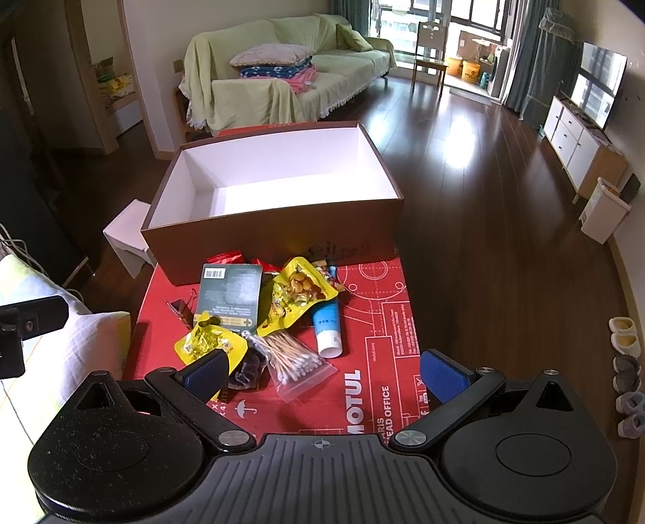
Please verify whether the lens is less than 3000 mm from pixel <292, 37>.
yes
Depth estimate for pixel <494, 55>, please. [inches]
Roughly 123.0 in from the viewpoint.
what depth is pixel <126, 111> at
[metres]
Roughly 2.312 m from the viewpoint.
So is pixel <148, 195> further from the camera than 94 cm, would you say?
yes
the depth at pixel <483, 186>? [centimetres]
Somewhere near 175.6 cm.
